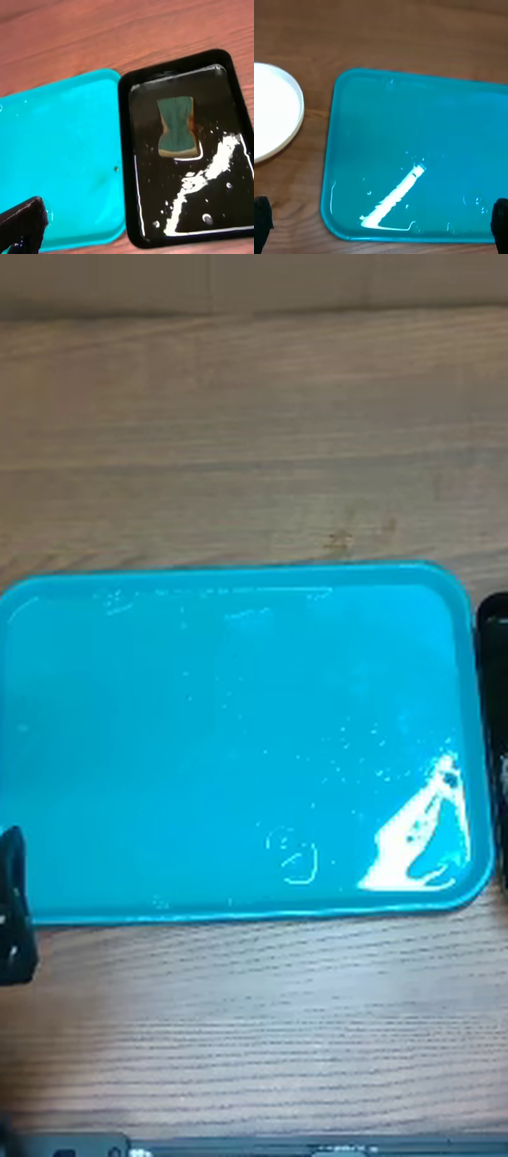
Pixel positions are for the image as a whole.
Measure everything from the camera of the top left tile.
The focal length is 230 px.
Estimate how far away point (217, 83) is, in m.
0.378
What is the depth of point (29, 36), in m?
0.575
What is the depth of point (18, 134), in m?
0.456
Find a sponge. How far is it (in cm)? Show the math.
Position in the image: (178, 126)
Opposite edges: (177, 97), (178, 157)
Size in pixels = √((178 − 177)² + (157 − 97)²) = 60 px
Physical size ≈ 9.4 cm
Depth = focal length × physical size / size in pixels = 230 × 9.4 / 60 = 36.0 cm
